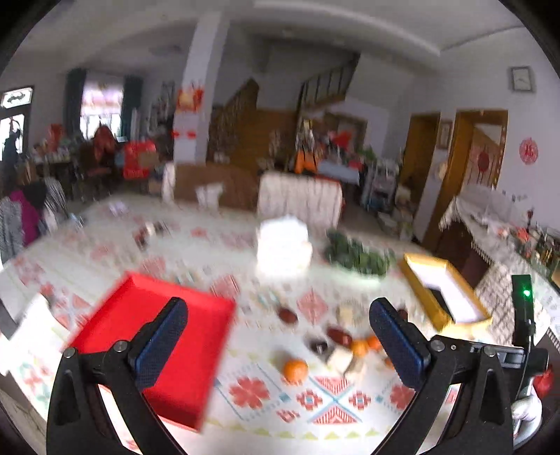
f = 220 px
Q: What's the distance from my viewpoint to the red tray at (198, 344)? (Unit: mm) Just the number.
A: 301
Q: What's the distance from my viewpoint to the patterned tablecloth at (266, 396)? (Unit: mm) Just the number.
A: 244
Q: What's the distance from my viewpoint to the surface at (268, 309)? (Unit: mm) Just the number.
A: 409
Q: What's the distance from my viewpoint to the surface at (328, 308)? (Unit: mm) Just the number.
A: 432
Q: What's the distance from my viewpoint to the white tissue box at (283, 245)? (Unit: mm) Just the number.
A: 540
